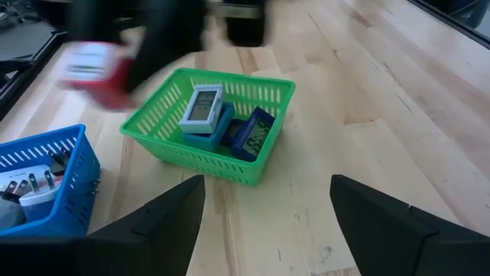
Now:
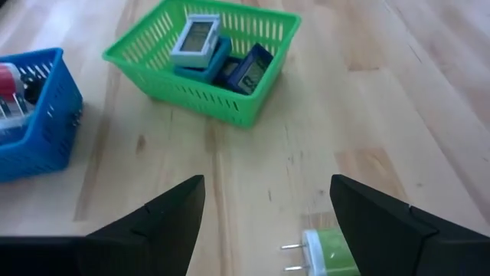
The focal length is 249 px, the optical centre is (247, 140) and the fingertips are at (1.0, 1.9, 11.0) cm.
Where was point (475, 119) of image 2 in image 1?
[473, 166]
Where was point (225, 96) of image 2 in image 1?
[231, 162]
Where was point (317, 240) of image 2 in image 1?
out of view
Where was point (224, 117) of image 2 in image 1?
[231, 178]
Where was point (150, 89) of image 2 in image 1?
[162, 155]
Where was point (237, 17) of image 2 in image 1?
[238, 84]
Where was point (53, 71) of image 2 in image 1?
[76, 146]
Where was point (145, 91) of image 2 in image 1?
[158, 156]
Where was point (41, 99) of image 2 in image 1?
[66, 174]
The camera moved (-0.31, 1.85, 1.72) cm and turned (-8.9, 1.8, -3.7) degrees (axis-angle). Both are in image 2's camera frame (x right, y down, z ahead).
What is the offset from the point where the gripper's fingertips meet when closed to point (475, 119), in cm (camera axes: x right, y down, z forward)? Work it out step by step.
Match in image 1: (473, 166)
Lens distortion: small
Corrected for the turn = (473, 166) rotated by (8.9, -1.8, 3.7) degrees = (457, 141)
Parallax in y = 141 - 119 = 22 px
Pixels from centre = 141 - 140 = 1 px
Depth = (focal length * move down - pixels from centre * move ahead) / parallax = (249 * 1.85 - 1 * 1.72) / 22 = (460.65 - 1.72) / 22 = 458.93 / 22 = 20.9 cm
Right of the camera ≈ 19.5 cm
Down from the camera ≈ -1.8 cm
From the fingertips = (right, down, depth) - fingertips = (19.5, -1.8, 20.9) - (1.0, 1.9, 11.0) = (18.5, -3.7, 9.9) cm
Would the fingertips close on that exact spot? no
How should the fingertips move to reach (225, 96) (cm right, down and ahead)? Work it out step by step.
Match in image 1: (231, 162)
Lens distortion: small
Corrected for the turn = (231, 162) rotated by (8.9, -1.8, 3.7) degrees = (223, 122)
Parallax in y = 122 - 96 = 26 px
Pixels from centre = 122 - 140 = -18 px
Depth = (focal length * move down - pixels from centre * move ahead) / parallax = (249 * 1.85 - (-18) * 1.72) / 26 = (460.65 - (-30.96)) / 26 = 491.61 / 26 = 18.9 cm
Right of the camera = (x - centre x) * depth / focal length = (225 - 247) * 18.9 / 249 = -1.7 cm
Down from the camera = (y - centre y) * depth / focal length = (96 - 140) * 18.9 / 249 = -3.3 cm
From the fingertips = (right, down, depth) - fingertips = (-1.7, -3.3, 18.9) - (1.0, 1.9, 11.0) = (-2.7, -5.2, 7.9) cm
Would the fingertips close on that exact spot? no
